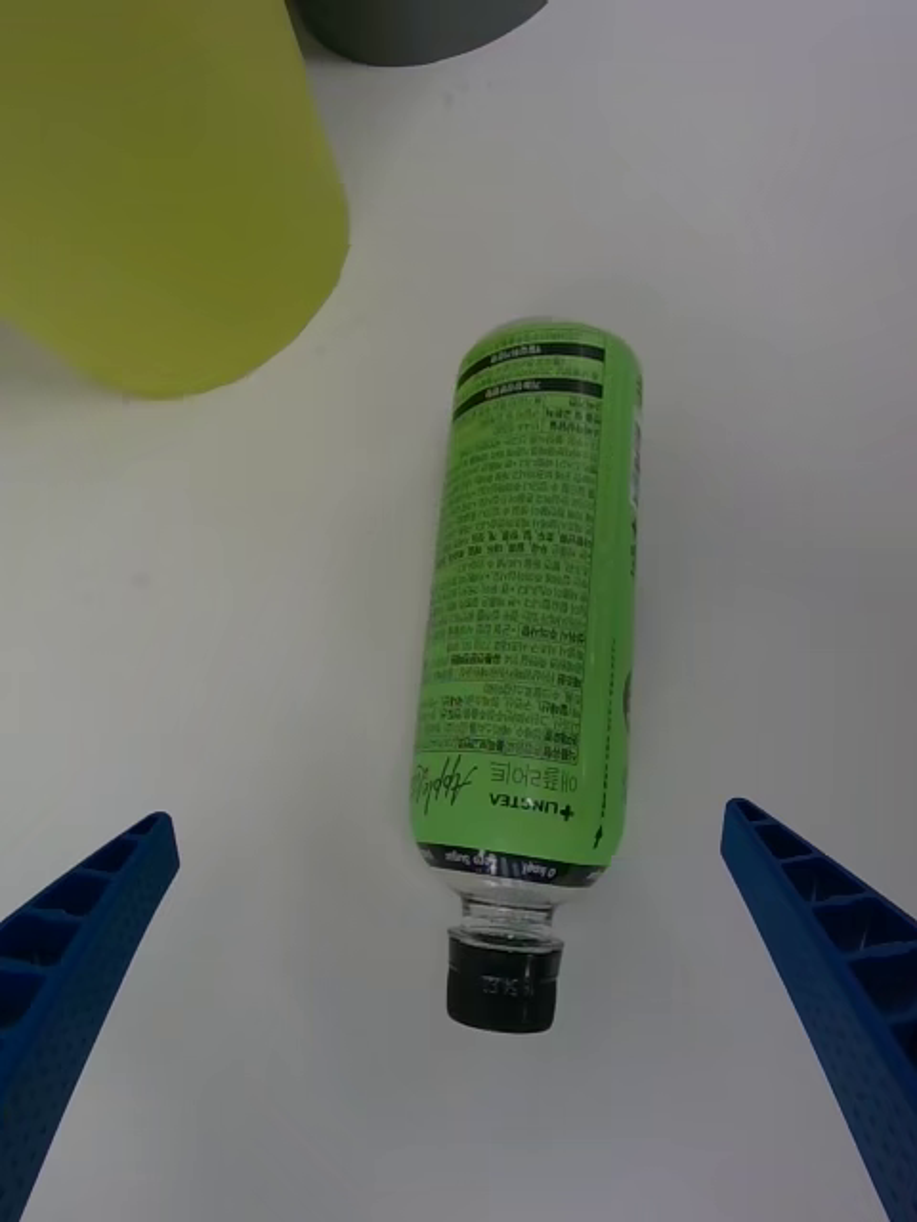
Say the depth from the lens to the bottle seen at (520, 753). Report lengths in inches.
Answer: 7.6 in
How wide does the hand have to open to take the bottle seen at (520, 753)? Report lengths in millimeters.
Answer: 58 mm
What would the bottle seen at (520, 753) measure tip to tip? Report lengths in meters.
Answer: 0.201 m
